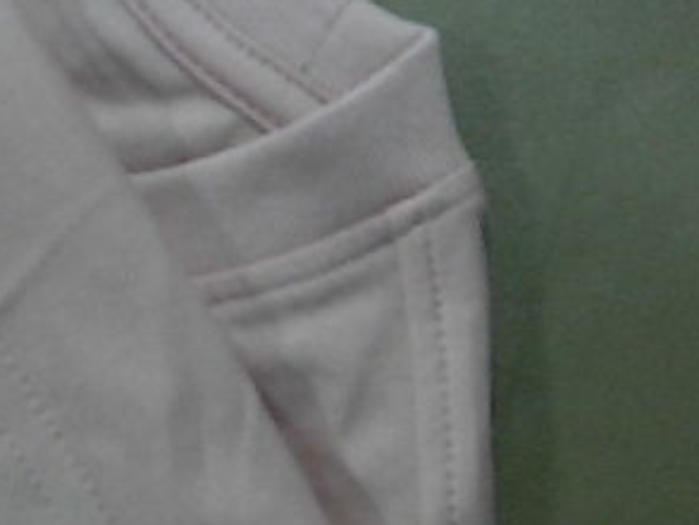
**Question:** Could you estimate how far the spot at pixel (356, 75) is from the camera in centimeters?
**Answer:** 16.0 cm.

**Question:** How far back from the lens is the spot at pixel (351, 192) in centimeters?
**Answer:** 15.7 cm.

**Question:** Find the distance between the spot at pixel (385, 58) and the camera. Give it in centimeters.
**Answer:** 16.0 cm.

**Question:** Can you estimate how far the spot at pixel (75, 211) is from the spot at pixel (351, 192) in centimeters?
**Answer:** 4.0 cm.

